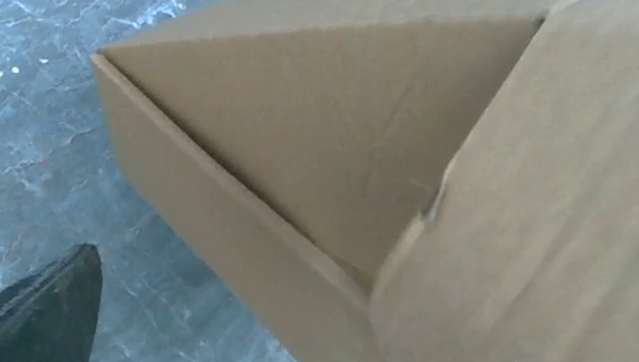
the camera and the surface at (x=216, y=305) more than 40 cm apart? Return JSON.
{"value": false}
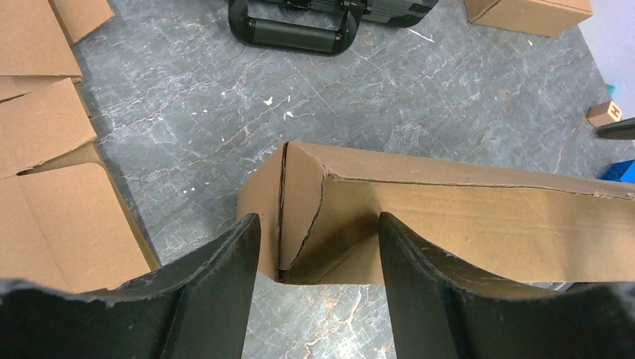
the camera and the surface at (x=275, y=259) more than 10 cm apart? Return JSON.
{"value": true}
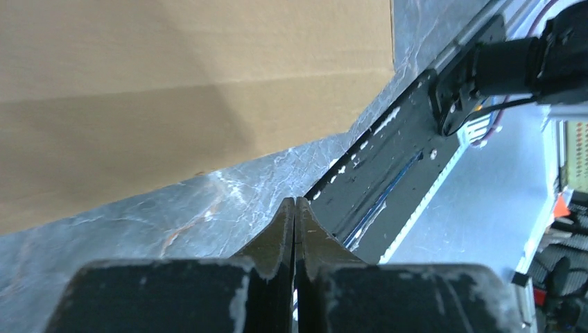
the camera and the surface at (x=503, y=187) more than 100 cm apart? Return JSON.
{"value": false}
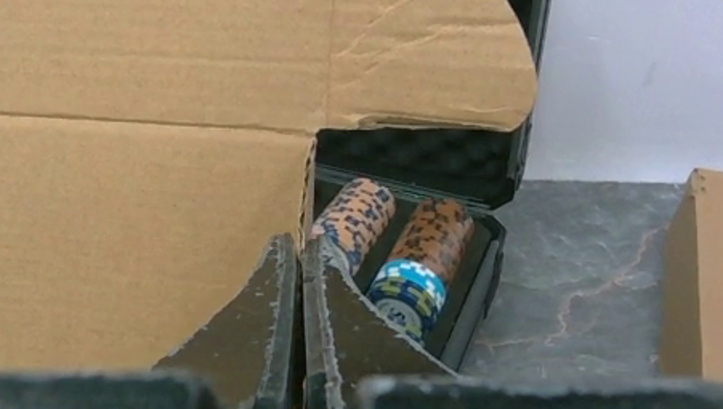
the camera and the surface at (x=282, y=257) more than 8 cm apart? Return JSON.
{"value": true}
